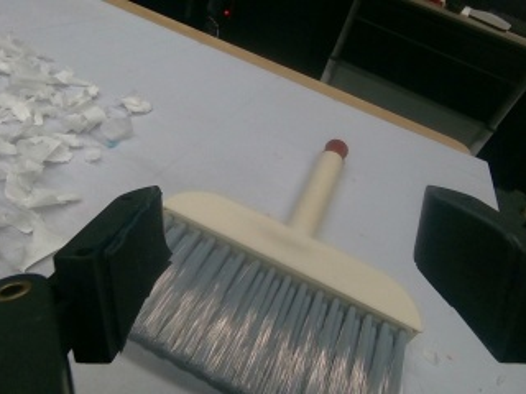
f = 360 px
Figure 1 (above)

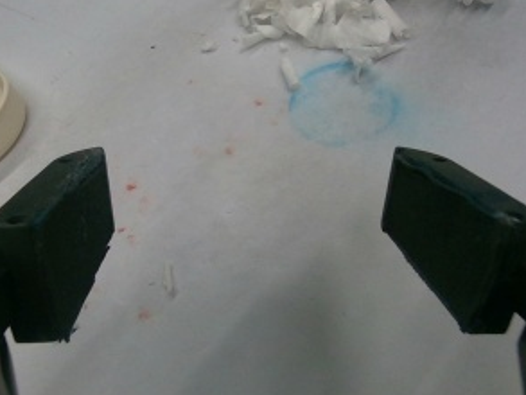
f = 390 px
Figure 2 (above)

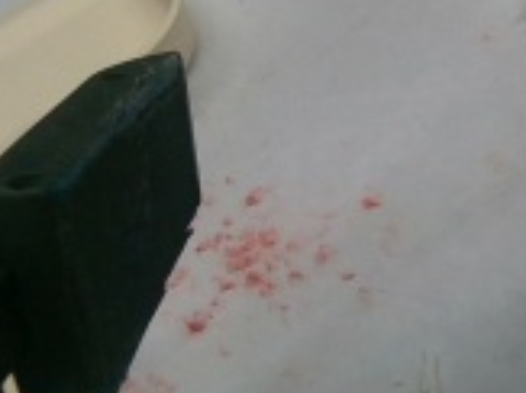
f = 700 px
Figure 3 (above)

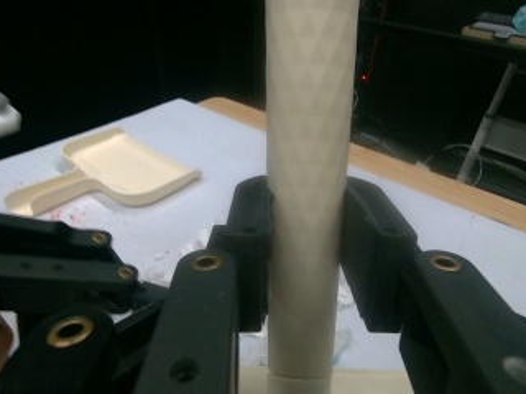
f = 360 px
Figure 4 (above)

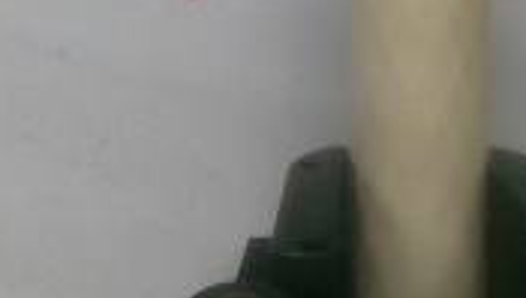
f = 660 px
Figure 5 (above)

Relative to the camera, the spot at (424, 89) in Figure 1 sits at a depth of 1.561 metres.
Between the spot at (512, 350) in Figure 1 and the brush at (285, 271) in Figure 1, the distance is 0.141 metres.
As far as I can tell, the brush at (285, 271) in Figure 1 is 0.205 metres from the camera.
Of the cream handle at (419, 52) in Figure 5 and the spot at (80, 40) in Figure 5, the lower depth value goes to the cream handle at (419, 52) in Figure 5.
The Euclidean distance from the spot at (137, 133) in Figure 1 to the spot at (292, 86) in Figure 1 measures 0.235 metres.
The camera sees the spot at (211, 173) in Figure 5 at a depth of 0.135 metres.
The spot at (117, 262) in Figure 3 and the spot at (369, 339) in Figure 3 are 0.082 metres apart.
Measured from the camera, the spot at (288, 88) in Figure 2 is 0.183 metres away.
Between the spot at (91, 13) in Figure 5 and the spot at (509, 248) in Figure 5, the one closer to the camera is the spot at (509, 248) in Figure 5.
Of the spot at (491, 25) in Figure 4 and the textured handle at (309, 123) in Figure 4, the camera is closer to the textured handle at (309, 123) in Figure 4.
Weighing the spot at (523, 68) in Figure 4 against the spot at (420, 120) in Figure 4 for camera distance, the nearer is the spot at (523, 68) in Figure 4.
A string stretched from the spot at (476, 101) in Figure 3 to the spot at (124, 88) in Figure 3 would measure 0.116 metres.
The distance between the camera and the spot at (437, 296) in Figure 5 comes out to 0.086 metres.
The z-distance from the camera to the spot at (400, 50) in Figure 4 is 1.709 metres.
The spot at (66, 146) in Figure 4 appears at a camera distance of 0.475 metres.
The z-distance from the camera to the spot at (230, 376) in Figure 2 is 0.122 metres.
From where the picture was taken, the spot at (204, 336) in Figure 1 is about 0.170 metres away.
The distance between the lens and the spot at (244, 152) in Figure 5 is 0.136 metres.
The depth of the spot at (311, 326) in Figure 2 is 0.126 metres.
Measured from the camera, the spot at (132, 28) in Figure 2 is 0.236 metres away.
